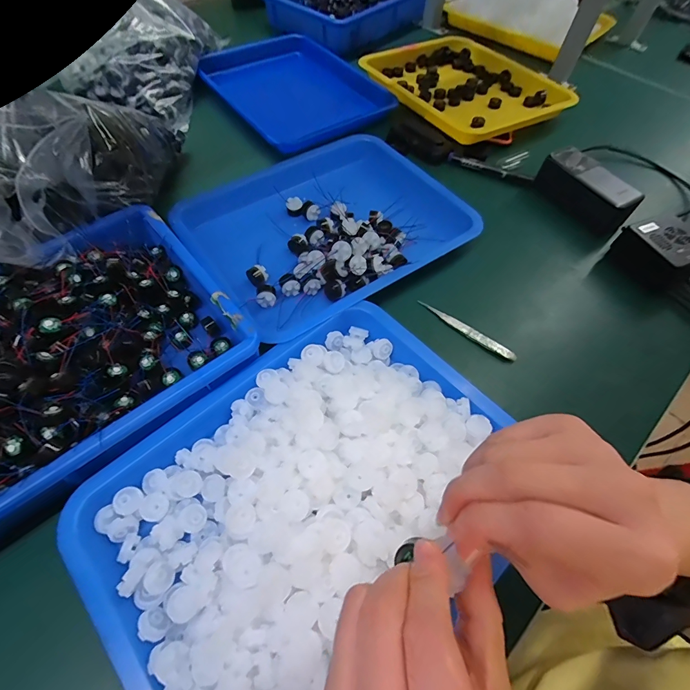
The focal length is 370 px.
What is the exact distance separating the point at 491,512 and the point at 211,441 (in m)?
0.253

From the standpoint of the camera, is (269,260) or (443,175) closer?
(269,260)

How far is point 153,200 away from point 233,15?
72.8cm

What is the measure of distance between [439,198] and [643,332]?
0.289 metres

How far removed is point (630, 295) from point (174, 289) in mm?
531

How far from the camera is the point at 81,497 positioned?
28.4 centimetres

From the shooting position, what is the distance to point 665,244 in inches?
16.97

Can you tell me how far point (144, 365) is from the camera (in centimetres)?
34.7

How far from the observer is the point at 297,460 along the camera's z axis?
276mm

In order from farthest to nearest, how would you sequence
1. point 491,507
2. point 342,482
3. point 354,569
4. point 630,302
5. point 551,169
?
point 551,169
point 630,302
point 342,482
point 354,569
point 491,507

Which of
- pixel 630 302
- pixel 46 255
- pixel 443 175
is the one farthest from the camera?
pixel 443 175

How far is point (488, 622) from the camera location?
15.1 centimetres

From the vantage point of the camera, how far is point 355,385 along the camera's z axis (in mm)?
323

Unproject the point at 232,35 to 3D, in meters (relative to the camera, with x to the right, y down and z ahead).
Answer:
(-0.275, -0.758, 0.899)

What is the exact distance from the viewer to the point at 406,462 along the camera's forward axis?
280 millimetres

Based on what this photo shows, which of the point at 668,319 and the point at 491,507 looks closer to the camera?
the point at 491,507

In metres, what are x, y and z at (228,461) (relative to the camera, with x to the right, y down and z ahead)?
(-0.090, 0.090, 0.286)

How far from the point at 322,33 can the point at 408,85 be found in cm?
22.1

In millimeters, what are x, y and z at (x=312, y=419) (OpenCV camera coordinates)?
(-26, 59, 289)

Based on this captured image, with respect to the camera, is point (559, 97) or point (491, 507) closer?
point (491, 507)

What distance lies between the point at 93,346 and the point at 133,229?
0.151 m

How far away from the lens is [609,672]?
0.751ft

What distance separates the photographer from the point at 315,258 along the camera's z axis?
16.38 inches
